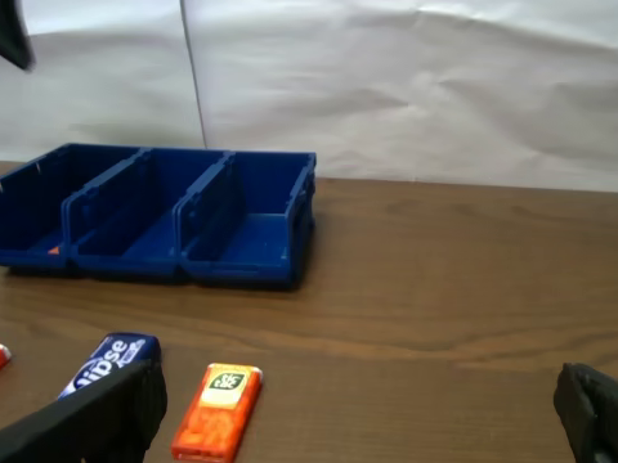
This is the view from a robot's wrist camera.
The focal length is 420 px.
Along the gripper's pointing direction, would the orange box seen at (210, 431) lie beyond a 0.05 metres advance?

Yes

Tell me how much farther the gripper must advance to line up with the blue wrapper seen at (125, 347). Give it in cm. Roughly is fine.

Around 14 centimetres

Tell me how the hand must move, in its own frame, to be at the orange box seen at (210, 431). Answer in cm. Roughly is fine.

Left 9 centimetres, down 15 centimetres and forward 9 centimetres

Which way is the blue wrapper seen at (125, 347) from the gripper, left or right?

Left

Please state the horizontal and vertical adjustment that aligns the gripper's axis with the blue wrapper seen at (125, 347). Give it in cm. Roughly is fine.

Left 17 centimetres and down 13 centimetres

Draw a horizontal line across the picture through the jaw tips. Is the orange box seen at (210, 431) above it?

No

